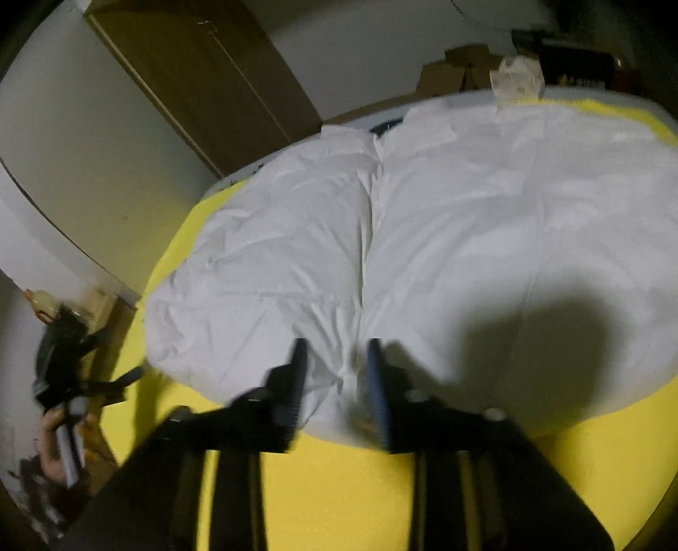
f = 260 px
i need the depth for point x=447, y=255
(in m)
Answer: That's 0.148 meters.
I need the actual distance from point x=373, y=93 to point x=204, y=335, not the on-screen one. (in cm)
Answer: It comes to 183.7 centimeters.
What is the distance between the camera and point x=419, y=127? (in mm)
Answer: 247 millimeters from the camera.
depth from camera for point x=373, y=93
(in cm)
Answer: It's about 143.9 centimeters away.
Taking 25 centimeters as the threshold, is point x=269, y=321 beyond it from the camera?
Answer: No.
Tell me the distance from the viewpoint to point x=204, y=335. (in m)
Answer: About 0.204 meters.
